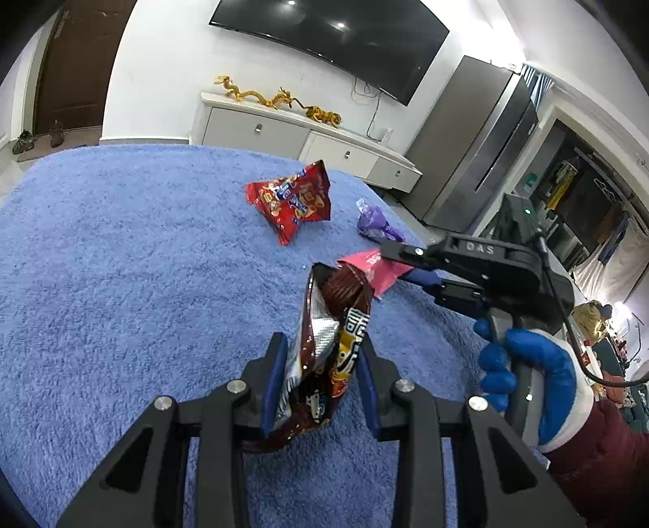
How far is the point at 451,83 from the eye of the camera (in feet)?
5.078

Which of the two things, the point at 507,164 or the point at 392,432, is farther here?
the point at 507,164

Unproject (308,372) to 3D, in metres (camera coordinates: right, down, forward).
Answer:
(-0.005, 0.040, 0.094)

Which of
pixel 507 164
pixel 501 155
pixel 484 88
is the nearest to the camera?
pixel 484 88

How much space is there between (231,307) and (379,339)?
0.119 metres

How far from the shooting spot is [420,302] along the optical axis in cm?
26.2

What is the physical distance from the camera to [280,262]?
21.1 cm

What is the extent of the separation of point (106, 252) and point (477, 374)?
0.364 meters

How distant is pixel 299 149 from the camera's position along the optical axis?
1352mm

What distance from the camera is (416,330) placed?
0.224 m

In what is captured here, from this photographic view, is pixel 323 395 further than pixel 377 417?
Yes

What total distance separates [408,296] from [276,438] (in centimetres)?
21.2

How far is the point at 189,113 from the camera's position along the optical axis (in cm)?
108.4

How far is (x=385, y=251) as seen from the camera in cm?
22.2

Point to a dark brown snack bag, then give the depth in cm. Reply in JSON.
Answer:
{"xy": [325, 349], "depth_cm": 9.9}

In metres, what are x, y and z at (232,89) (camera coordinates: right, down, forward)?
(-0.479, -0.990, 1.013)

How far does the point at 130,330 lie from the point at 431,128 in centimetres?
247.6

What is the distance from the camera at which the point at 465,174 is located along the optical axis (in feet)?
5.655
